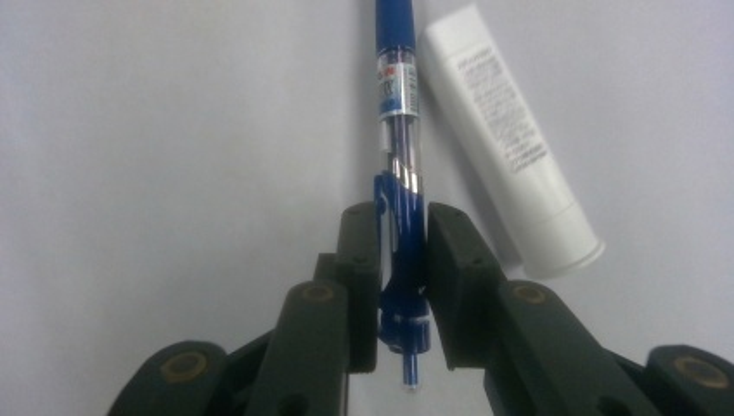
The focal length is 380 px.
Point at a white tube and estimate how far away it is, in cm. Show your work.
Location: (509, 148)
Edge pixels: (472, 163), (539, 127)
Apparent size = √((539 − 472)² + (163 − 127)²) = 76 px
True size ≈ 2.3 cm
Depth = focal length × true size ÷ apparent size = 380 × 2.3 ÷ 76 = 11.5 cm
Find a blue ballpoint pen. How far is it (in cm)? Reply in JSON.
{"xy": [399, 156], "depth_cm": 9.1}
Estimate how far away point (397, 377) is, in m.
0.134
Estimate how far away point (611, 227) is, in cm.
14.6
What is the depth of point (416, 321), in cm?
8.8
